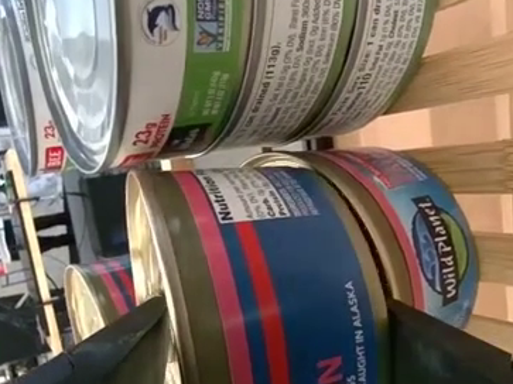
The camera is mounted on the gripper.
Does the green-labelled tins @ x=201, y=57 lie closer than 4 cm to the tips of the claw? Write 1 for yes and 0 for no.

0

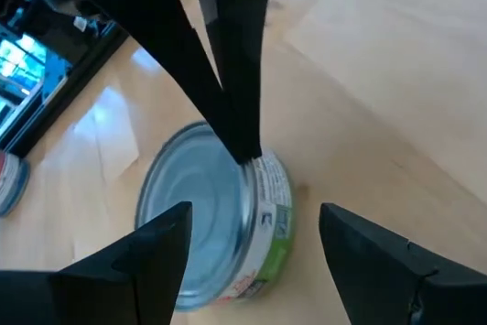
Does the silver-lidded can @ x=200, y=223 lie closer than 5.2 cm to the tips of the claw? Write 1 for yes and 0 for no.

1

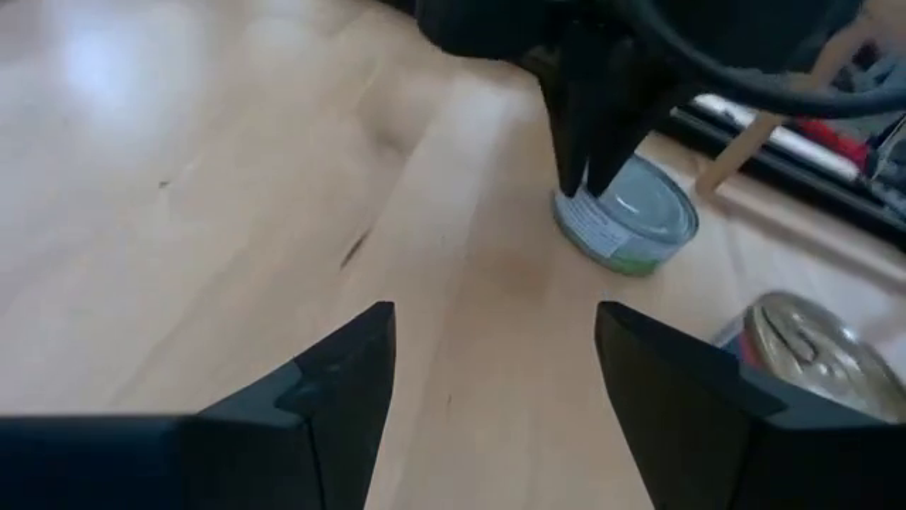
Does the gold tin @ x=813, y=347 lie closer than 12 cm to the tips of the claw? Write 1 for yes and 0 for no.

0

